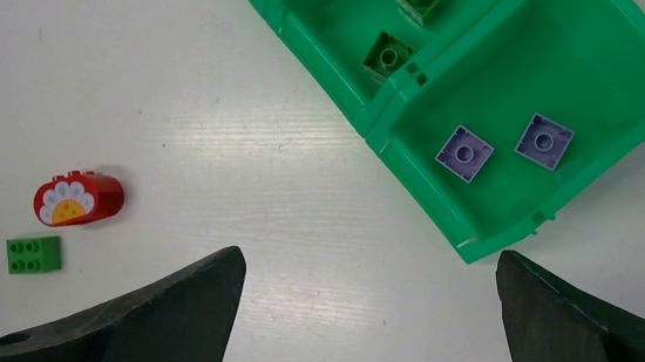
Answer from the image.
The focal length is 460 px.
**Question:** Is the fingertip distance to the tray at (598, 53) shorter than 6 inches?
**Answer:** Nope.

